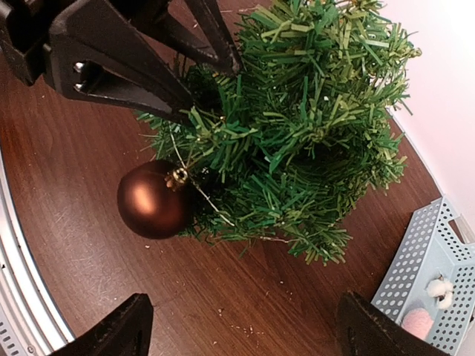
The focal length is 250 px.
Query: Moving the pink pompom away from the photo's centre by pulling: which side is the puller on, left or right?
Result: right
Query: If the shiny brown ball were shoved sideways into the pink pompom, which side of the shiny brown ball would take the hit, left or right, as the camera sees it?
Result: right
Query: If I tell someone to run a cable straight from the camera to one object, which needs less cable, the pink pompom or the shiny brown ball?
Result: the shiny brown ball
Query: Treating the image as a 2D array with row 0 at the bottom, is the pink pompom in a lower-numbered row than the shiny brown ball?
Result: yes
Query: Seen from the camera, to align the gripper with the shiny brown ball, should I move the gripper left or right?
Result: left
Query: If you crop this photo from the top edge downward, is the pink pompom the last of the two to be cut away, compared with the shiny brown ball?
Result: yes
